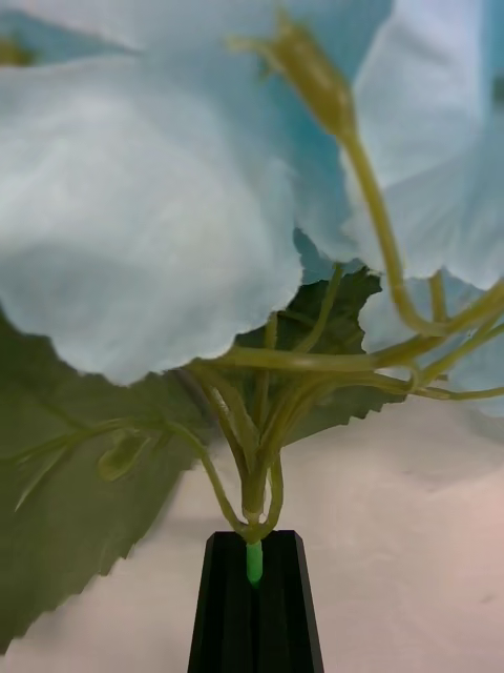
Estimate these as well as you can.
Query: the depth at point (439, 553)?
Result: 117 mm
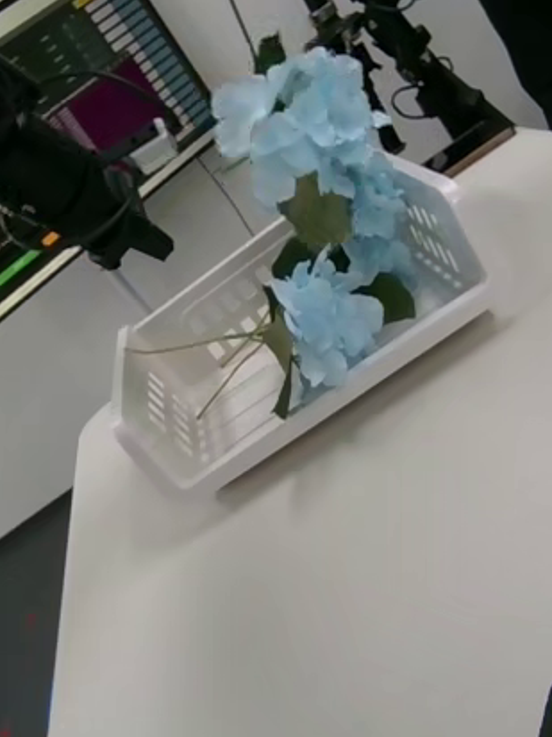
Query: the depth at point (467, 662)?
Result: 398 mm
